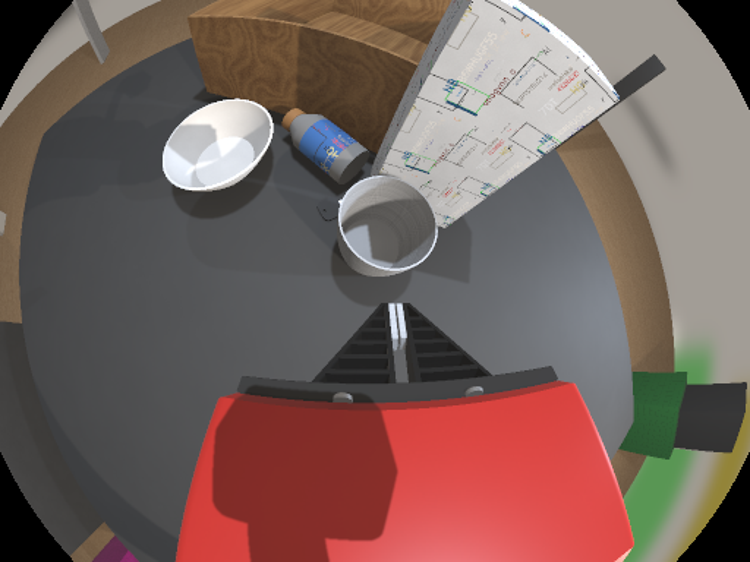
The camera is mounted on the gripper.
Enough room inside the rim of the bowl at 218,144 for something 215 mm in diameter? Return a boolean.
False
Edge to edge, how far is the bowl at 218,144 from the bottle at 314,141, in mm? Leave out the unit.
19
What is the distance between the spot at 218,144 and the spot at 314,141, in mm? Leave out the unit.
135
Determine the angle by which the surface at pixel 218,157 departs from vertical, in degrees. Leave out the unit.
90
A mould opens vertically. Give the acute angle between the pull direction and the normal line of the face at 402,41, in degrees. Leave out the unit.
2
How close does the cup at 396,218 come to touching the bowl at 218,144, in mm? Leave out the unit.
100
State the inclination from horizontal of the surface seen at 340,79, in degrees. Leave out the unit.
90
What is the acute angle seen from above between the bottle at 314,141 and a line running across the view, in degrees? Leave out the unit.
41
